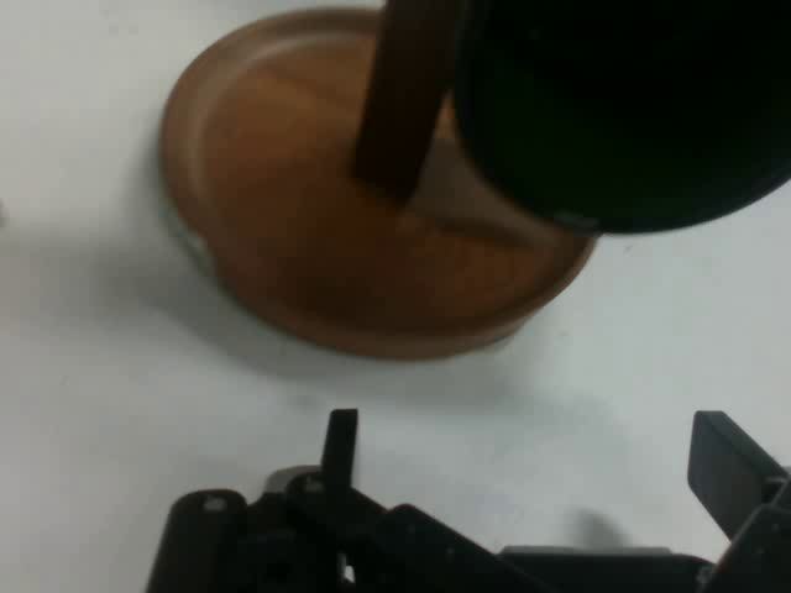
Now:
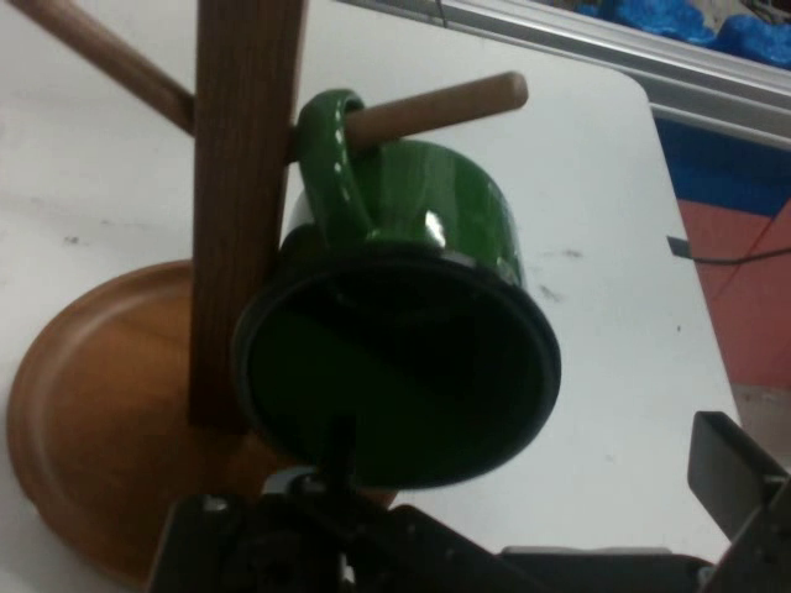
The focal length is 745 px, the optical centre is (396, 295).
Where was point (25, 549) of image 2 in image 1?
[186, 292]
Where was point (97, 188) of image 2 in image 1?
out of view
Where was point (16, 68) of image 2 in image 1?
out of view
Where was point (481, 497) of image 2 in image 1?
[664, 280]
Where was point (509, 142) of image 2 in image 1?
out of view
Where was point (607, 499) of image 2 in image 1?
out of view
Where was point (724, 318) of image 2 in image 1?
out of view
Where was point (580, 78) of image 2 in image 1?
out of view
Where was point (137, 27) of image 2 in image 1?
out of view
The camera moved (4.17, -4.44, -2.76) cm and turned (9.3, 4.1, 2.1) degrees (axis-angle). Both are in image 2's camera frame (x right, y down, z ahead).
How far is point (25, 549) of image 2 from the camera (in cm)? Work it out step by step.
Same point in image 1: (186, 292)
Lens distortion: small
With the camera's turn undone = (186, 292) rotated by (-9.3, -4.1, -2.1) degrees = (126, 424)
Shift in y = 424 − 549 = -125 px
Pixels from centre = 424 − 295 = 129 px
Depth = (focal length × move down − pixels from centre × move ahead) ÷ shift = (745 × (-4.44) − 129 × (-2.76)) ÷ (-125) = (-3307.8 − (-356.04)) ÷ (-125) = -2951.76 ÷ (-125) = 23.6 cm
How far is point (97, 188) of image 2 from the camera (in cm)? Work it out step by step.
Same point in image 1: out of view, so can't triangulate
Depth by eye ≈ 36.9 cm
